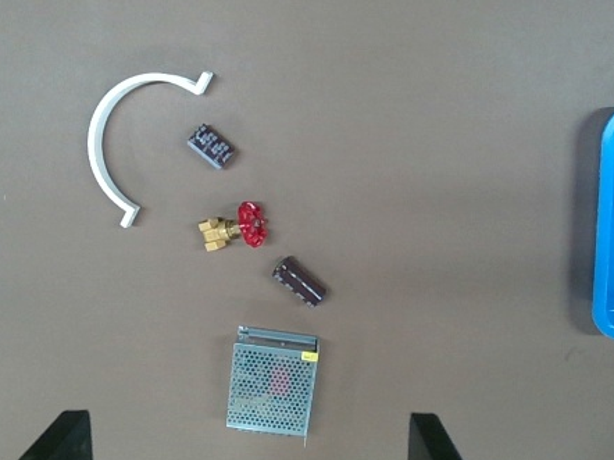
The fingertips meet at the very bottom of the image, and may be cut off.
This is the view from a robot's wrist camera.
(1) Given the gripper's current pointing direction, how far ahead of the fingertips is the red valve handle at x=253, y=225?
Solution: 436 mm.
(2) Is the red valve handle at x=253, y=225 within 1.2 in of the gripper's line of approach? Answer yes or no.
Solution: No.
